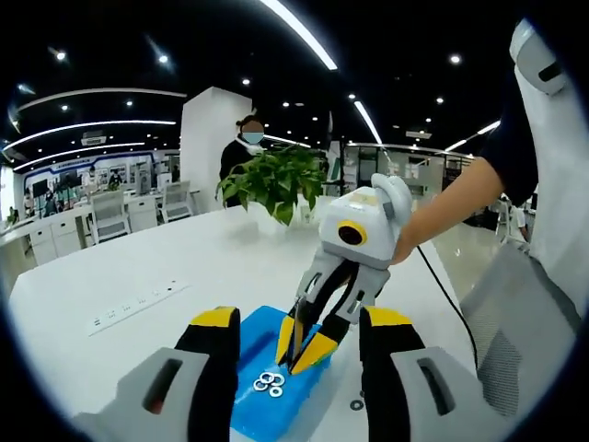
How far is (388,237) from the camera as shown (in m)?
0.16

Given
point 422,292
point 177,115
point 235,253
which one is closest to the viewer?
point 422,292

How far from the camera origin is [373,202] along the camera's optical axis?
0.515ft

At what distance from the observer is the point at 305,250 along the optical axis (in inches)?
23.60

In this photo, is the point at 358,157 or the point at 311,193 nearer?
the point at 311,193

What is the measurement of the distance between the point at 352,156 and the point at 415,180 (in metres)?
2.02

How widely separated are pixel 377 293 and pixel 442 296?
0.30 metres

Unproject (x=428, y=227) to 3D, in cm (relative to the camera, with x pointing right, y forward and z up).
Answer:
(17.1, 21.5, -0.8)

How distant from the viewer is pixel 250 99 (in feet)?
10.95

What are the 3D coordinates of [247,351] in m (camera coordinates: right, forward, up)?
(-0.071, 0.219, -0.180)

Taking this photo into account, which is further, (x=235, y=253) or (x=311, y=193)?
(x=311, y=193)

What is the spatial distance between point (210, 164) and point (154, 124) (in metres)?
3.00

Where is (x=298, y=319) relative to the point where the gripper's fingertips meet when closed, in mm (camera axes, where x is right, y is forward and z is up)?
(-3, 47, -31)

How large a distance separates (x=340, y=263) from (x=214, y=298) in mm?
276

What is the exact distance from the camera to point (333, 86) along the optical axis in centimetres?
313.6

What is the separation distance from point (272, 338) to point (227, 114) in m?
3.64

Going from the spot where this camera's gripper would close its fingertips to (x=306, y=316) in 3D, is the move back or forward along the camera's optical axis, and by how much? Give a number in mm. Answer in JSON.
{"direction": "forward", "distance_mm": 54}

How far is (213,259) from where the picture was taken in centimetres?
51.0

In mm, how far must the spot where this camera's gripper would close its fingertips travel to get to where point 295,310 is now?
59

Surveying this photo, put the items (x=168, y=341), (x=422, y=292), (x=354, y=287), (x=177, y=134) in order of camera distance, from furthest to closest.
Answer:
(x=177, y=134) → (x=422, y=292) → (x=168, y=341) → (x=354, y=287)

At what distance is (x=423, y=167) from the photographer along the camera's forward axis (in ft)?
15.25

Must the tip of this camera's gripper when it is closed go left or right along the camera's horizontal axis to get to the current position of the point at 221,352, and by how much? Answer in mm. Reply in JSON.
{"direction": "left", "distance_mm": 34}

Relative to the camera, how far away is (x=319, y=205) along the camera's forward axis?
133.0 centimetres

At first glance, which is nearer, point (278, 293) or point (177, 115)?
point (278, 293)

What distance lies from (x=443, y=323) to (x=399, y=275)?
0.19 m

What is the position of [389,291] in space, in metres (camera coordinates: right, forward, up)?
(0.198, 0.369, -0.151)

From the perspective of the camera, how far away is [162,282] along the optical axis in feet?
1.19
